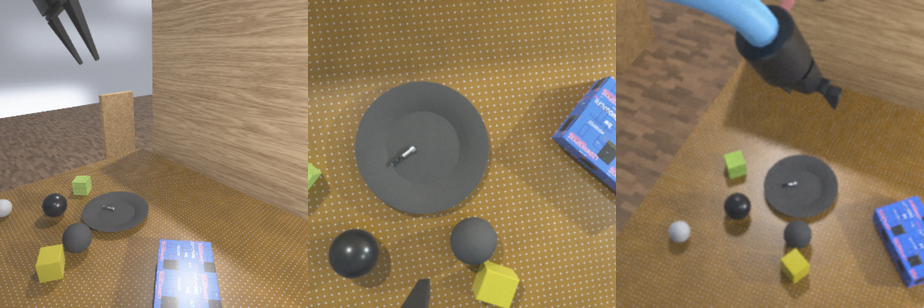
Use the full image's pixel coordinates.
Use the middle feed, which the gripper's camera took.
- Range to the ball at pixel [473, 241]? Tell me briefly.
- 445 millimetres.
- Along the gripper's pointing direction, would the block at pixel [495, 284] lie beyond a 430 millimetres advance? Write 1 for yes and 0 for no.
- 0
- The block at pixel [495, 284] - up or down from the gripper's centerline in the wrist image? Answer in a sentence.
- Move the hand down.
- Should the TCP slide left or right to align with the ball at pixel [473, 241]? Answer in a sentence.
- I'd say left.
